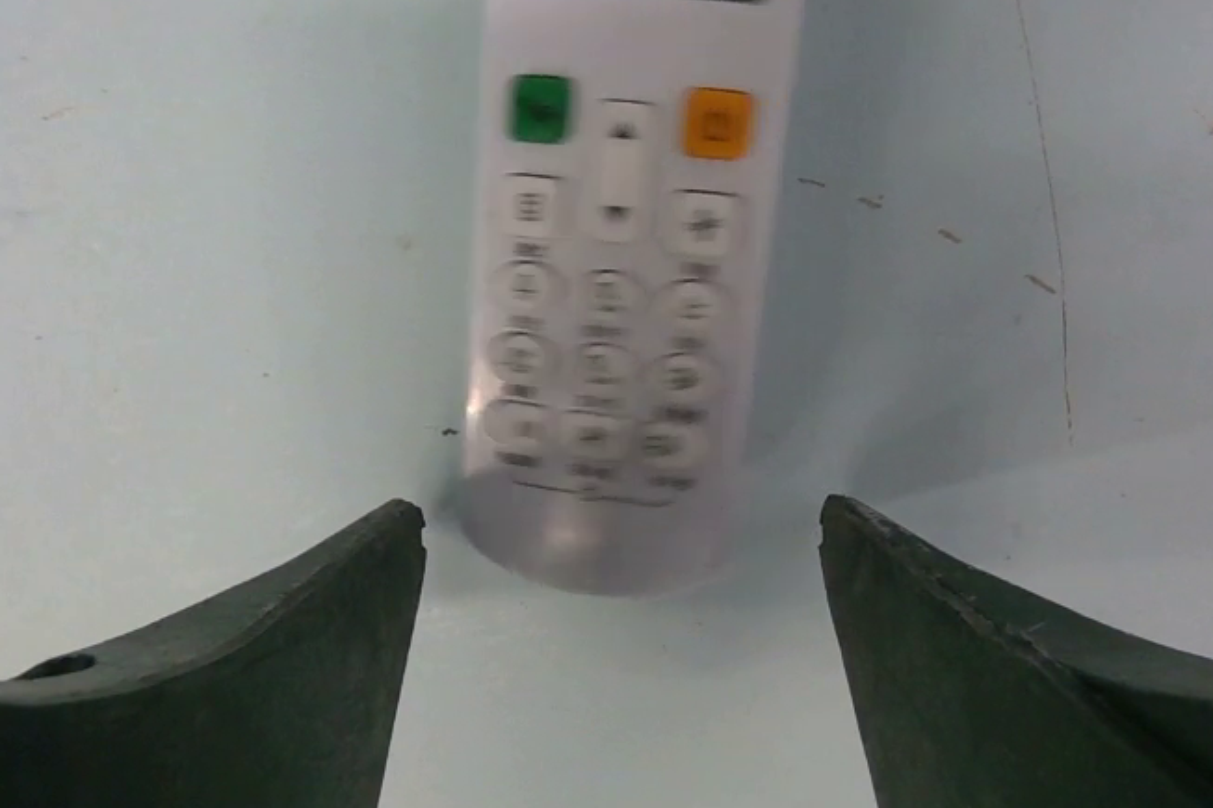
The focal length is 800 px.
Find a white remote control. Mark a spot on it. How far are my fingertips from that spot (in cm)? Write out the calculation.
Where the fingertips would meet: at (620, 509), depth ≈ 14.9 cm
White remote control: at (641, 56), depth ≈ 11.0 cm
Ahead = object depth − fingertip depth = 11.0 − 14.9 = -3.9 cm
Right of the fingertips ≈ 0.3 cm
Down from the fingertips ≈ -6.7 cm
Straight-line distance = √(ahead² + right² + down²) = √((-3.9)² + 0.3² + (-6.7)²) = 7.8 cm
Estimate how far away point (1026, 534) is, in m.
0.156
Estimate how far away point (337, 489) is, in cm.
15.5
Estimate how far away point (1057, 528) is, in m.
0.155
